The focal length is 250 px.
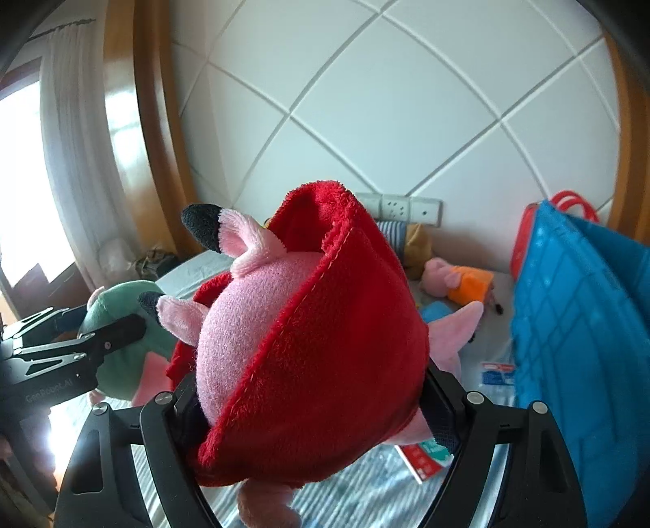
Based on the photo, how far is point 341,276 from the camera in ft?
0.234

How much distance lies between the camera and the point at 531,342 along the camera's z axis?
0.259m

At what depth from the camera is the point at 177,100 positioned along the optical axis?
65.4 centimetres

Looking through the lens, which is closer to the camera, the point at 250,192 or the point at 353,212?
the point at 353,212

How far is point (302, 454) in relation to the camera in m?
0.061

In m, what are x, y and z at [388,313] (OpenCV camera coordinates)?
(0.022, 0.011, 0.077)

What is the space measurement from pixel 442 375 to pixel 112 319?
19.6 centimetres

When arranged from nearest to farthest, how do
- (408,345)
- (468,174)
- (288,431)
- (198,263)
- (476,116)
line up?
(288,431) → (408,345) → (476,116) → (468,174) → (198,263)

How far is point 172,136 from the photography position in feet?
2.238

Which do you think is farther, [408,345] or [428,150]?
[428,150]

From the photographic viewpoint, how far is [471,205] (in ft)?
1.953

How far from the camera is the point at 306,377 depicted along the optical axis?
2.50 inches

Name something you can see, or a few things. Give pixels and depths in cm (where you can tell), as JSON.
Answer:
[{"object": "blue plastic basket", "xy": [581, 337]}, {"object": "red dress", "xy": [325, 345], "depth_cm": 6.6}]

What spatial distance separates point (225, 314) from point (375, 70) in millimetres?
705

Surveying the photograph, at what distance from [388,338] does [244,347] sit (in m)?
0.044

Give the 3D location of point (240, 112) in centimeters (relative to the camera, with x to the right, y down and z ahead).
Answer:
(-26.3, -54.5, 66.3)

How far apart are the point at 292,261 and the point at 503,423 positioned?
95mm

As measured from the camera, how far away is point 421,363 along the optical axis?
0.085 m
